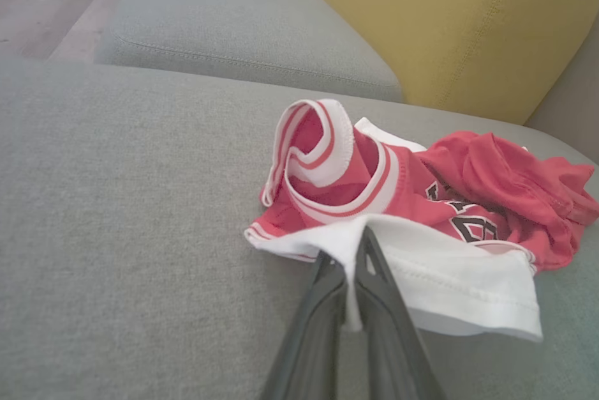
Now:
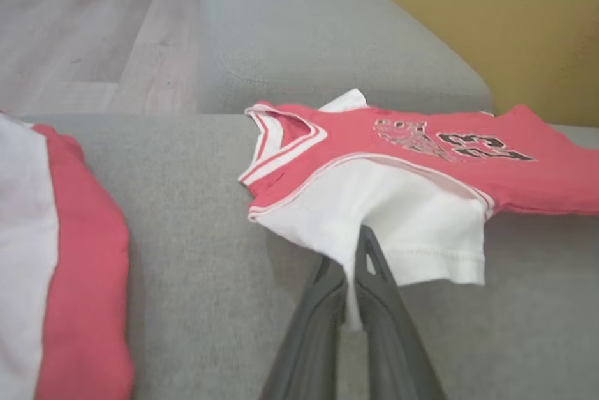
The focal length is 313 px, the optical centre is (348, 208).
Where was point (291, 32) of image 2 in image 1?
[194, 7]
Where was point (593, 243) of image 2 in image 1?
hidden
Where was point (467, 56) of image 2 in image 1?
[385, 53]
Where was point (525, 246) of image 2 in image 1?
hidden
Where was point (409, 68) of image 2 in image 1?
[312, 51]
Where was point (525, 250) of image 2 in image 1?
hidden
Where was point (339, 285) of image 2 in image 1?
on the gripper
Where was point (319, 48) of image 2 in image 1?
[219, 24]
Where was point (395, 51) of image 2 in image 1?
[302, 35]
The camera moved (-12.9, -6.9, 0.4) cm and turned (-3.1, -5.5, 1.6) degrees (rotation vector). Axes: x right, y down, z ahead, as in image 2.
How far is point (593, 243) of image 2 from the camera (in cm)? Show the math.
Match in image 1: hidden, so can't triangulate
Depth ≈ 26.8 cm
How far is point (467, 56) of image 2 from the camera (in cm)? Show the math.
Match in image 1: (385, 53)
Lens distortion: small
Corrected for the turn = (385, 53) rotated by (3.1, 5.5, -1.6) degrees = (413, 27)
Shift in x = 413 − 467 = -54 px
Pixels from centre = 413 − 348 = 65 px
Depth = (focal length × move right − pixels from centre × move ahead) ÷ shift = (313 × (-12.9) − 65 × 0.4) ÷ (-54) = (-4037.7 − 26) ÷ (-54) = -4063.7 ÷ (-54) = 75.3 cm
